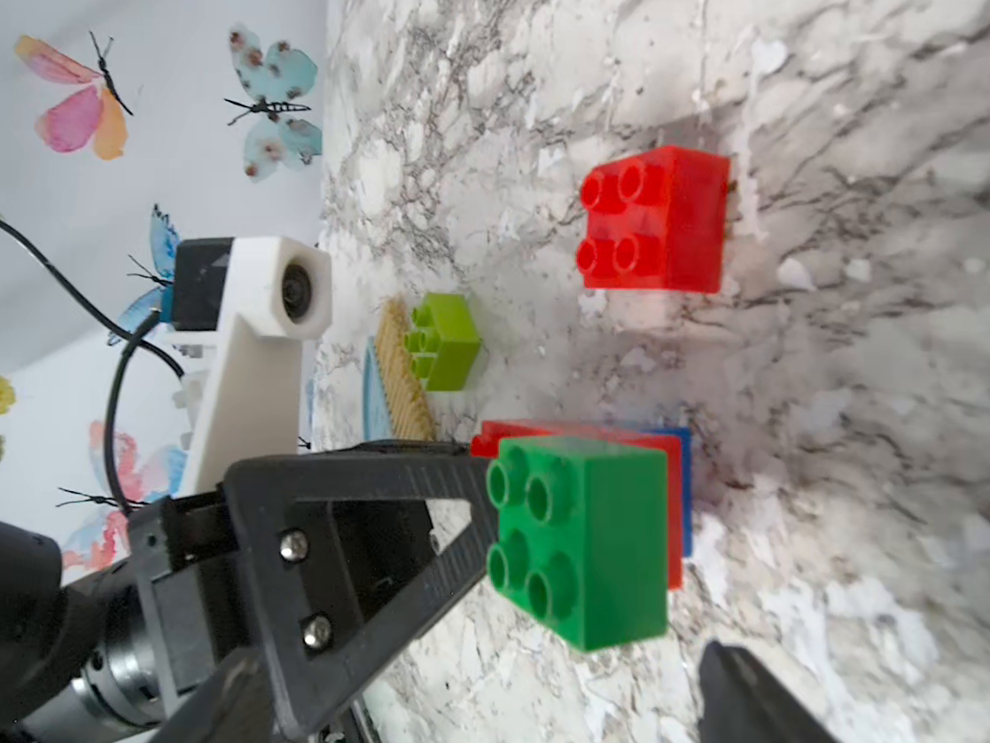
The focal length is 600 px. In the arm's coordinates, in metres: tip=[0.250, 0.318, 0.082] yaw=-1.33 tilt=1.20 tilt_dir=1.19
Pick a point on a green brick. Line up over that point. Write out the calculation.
Green brick: pixel (575, 563)
Where the gripper would land: (798, 622)
Offset right in the image ~ 0.001 m
Offset up in the image ~ 0.016 m
Image right, in the arm's axes = (cos(yaw), sin(yaw)) = (cos(-1.33), sin(-1.33)) = (0.238, -0.971)
Image up, in the arm's axes = (-sin(yaw), cos(yaw)) = (0.971, 0.238)
Move = offset right * image right + offset up * image up = 0.001 * (0.238, -0.971) + 0.016 * (0.971, 0.238) = (0.016, 0.003) m
Target = tip + move = (0.250, 0.318) + (0.016, 0.003) = (0.266, 0.321) m
Length of the move = sqrt(0.016**2 + 0.003**2) = 0.016 m
Lined up to begin with (within 0.02 m)? 0.016 < 0.02, so yes
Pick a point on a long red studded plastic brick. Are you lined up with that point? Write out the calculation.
Long red studded plastic brick: pixel (652, 198)
Where the gripper would land: (798, 622)
Offset right in the image ~ -0.016 m
Offset up in the image ~ 0.088 m
Image right, in the arm's axes = (cos(yaw), sin(yaw)) = (cos(-1.33), sin(-1.33)) = (0.238, -0.971)
Image up, in the arm's axes = (-sin(yaw), cos(yaw)) = (0.971, 0.238)
Move = offset right * image right + offset up * image up = -0.016 * (0.238, -0.971) + 0.088 * (0.971, 0.238) = (0.082, 0.036) m
Target = tip + move = (0.250, 0.318) + (0.082, 0.036) = (0.332, 0.354) m
Length of the move = sqrt(0.082**2 + 0.036**2) = 0.090 m
Lined up (within 0.02 m)? 0.090 >= 0.02, so no
